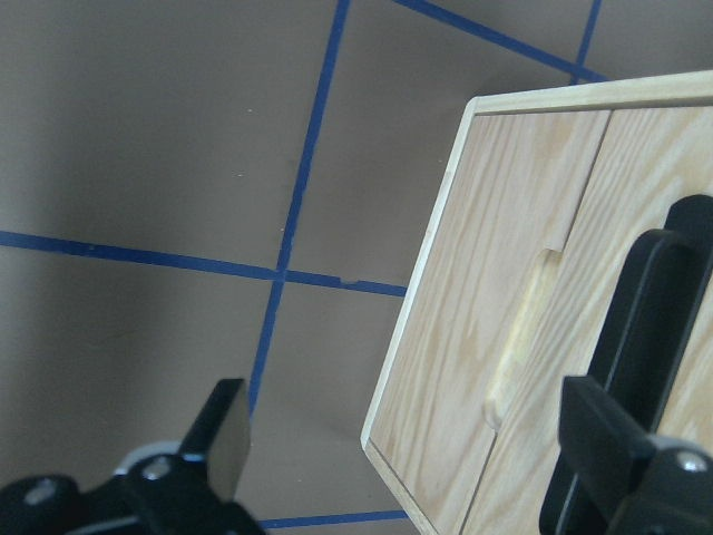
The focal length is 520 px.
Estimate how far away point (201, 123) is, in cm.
37.7
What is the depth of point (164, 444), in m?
0.42
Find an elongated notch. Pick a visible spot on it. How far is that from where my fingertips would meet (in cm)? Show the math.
Where the fingertips would meet: pixel (403, 392), depth: about 15.9 cm
Elongated notch: pixel (538, 287), depth: about 33.6 cm
Ahead = object depth - fingertip depth = 33.6 - 15.9 = 17.7 cm
Right of the fingertips: about 10.0 cm
Down from the fingertips: about -2.5 cm
Total distance = sqrt(ahead^2 + right^2 + down^2) = sqrt(17.7^2 + 10.0^2 + (-2.5)^2) = 20.5 cm
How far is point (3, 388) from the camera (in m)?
0.37
